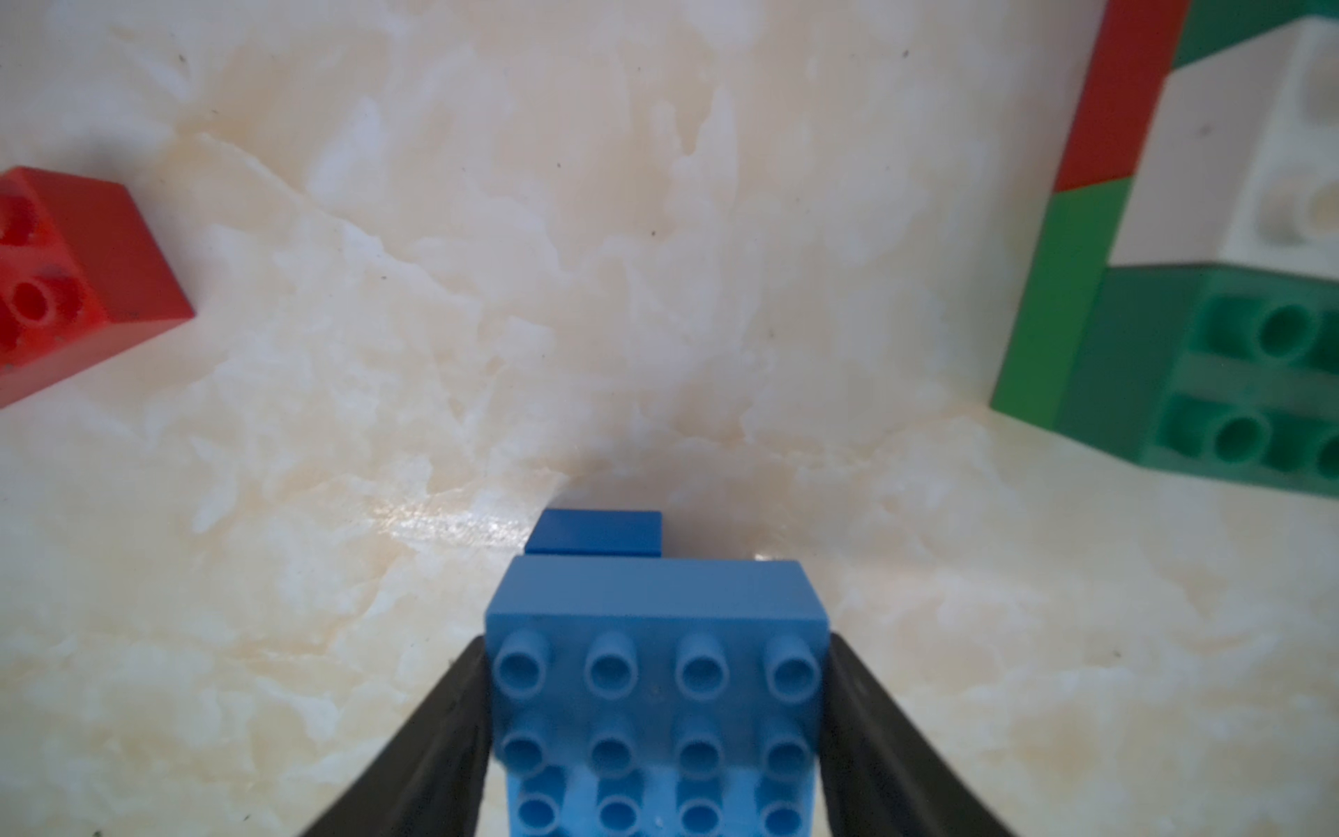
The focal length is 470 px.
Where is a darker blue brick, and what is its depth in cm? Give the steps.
Location: (595, 533)
Endpoints: (532, 531), (661, 534)
Span in the image = sqrt((661 - 532)**2 + (534 - 531)**2) = 129 px
Physical span ~ 3.1 cm
Distance from the camera = focal length * physical span / span in the image = 470 * 3.1 / 129 = 11.3 cm
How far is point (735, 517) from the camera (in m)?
0.124
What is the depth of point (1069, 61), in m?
0.102
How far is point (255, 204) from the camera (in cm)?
11.1
